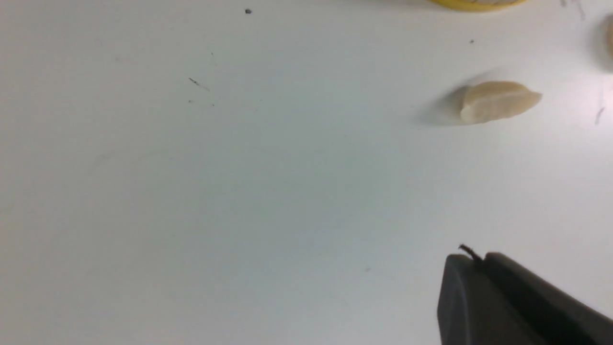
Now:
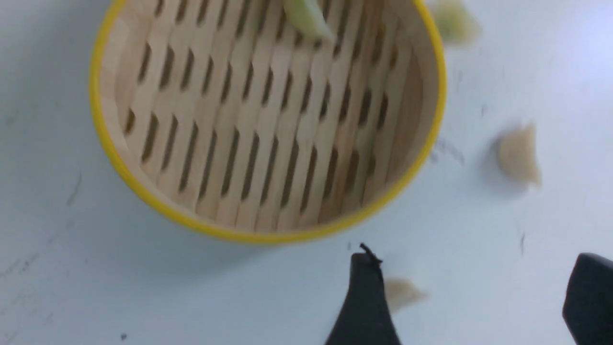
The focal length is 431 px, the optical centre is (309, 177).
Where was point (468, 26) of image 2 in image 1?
out of view
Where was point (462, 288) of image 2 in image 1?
[558, 111]
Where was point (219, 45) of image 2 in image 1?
out of view
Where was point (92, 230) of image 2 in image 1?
out of view
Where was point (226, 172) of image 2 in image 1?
out of view
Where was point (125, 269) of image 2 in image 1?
out of view
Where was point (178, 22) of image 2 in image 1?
out of view
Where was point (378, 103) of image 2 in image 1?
out of view
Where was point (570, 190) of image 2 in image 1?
out of view
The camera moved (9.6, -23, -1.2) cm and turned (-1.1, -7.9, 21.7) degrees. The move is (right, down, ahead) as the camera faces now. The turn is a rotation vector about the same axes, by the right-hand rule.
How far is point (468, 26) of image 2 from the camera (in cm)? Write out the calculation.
Same point in image 1: out of view, so can't triangulate
Depth ≈ 35.3 cm
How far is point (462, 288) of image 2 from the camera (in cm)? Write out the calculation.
Same point in image 1: (558, 111)
Lens distortion: small
Corrected for the turn = (558, 111) rotated by (1.1, 7.9, -21.7) degrees = (595, -12)
Shift in y = -12 - 288 = -300 px
Pixels from centre = -12 - 177 = -189 px
Depth = (focal length * move down - pixels from centre * move ahead) / shift = (431 * (-23) - (-189) * (-1.2)) / (-300) = (-9913 - 226.8) / (-300) = -10139.8 / (-300) = 33.8 cm
